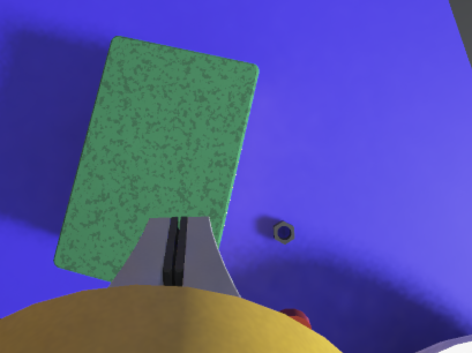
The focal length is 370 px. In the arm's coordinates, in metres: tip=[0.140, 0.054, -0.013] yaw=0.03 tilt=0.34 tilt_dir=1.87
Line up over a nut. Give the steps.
Nut: pixel (284, 239)
Spot straight below the gripper: (195, 215)
Error right in the picture: about 0.040 m
Error up in the picture: about -0.017 m
Picture right, in the arm's axes = (cos(yaw), sin(yaw)) = (cos(0.03), sin(0.03)) = (1.000, 0.030)
Picture up, in the arm's axes = (-sin(yaw), cos(yaw)) = (-0.030, 1.000)
Move = error right * picture right + error up * picture up = 0.040 * (1.000, 0.030) + (-0.017) * (-0.030, 1.000) = (0.041, -0.016) m
New position = tip + move = (0.140, 0.054) + (0.041, -0.016) = (0.181, 0.038) m
Distance to move = sqrt(0.041^2 + (-0.016)^2) = 0.044 m
Lined up before the move (within 0.02 m)? 0.044 >= 0.02, so no
